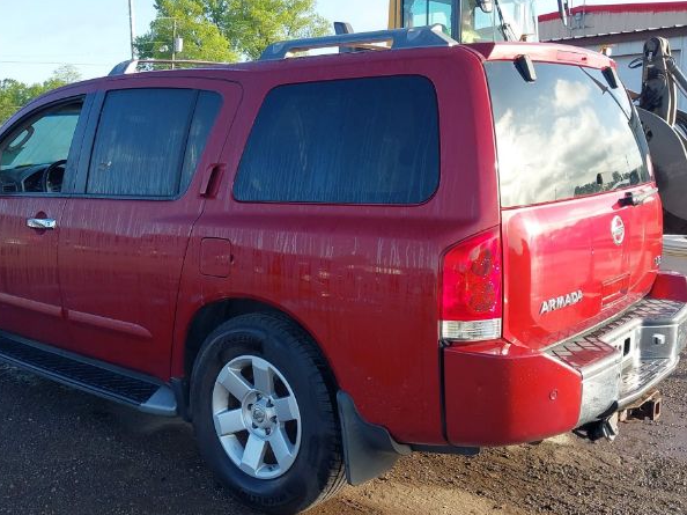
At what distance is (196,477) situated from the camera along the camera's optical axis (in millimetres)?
3958

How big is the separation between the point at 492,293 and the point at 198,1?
61291 mm

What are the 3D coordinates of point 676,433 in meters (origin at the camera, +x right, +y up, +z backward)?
(1.81, -0.96, -4.58)

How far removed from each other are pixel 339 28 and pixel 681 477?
171 inches

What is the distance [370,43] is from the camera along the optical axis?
13.4 feet

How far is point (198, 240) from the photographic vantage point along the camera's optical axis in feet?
12.0

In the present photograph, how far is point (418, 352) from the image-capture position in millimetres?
2993

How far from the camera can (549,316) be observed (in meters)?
3.15

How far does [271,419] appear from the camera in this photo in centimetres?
350

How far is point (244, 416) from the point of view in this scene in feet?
11.8

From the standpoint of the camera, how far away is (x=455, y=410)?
9.78ft

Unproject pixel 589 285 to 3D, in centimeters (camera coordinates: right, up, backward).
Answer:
(100, -11, -341)

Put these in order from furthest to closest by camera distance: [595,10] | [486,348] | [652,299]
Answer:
1. [595,10]
2. [652,299]
3. [486,348]

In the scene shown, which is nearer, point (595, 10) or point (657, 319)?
point (657, 319)

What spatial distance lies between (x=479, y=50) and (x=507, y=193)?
22.9 inches

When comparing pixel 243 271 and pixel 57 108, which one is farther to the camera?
pixel 57 108

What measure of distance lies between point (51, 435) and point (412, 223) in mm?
2607

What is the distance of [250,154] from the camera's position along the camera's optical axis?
3.59m

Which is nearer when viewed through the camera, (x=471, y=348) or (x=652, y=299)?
(x=471, y=348)

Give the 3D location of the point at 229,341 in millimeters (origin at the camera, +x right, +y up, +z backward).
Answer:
(-494, -366, -3504)

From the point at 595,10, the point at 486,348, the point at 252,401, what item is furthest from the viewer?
the point at 595,10

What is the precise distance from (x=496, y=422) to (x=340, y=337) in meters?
0.66

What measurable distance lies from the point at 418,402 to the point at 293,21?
62711 mm
